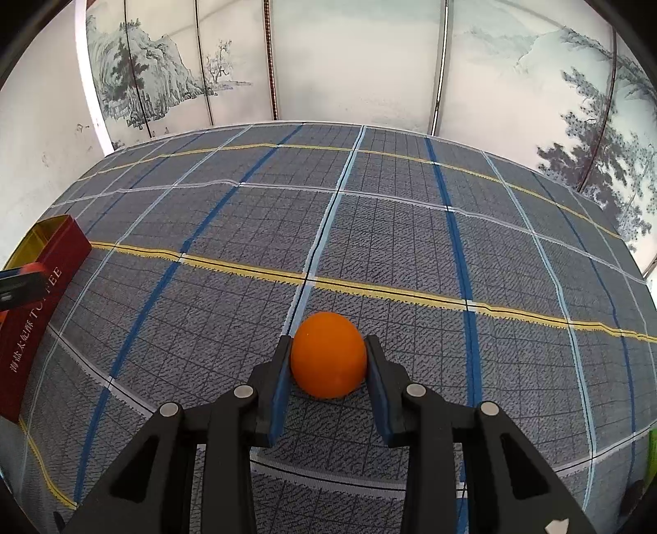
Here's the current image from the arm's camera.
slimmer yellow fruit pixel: No slimmer yellow fruit in this image.
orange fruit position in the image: 328,355
